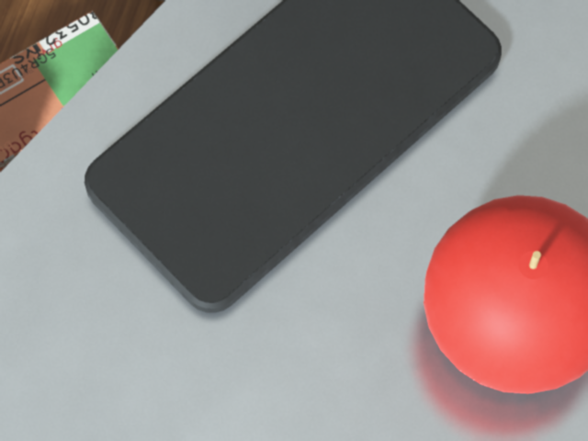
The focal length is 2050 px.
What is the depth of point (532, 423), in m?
0.698
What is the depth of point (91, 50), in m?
1.366
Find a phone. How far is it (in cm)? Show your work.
Position in the image: (284, 134)
Edge pixels: (229, 46), (358, 191)
Span in pixels = sqrt((358 - 229)^2 + (191 - 46)^2) = 194 px
True span ≈ 7.2 cm
Distance = focal length * true span / span in pixels = 2050 * 7.2 / 194 = 76.1 cm
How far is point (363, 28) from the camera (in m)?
0.740
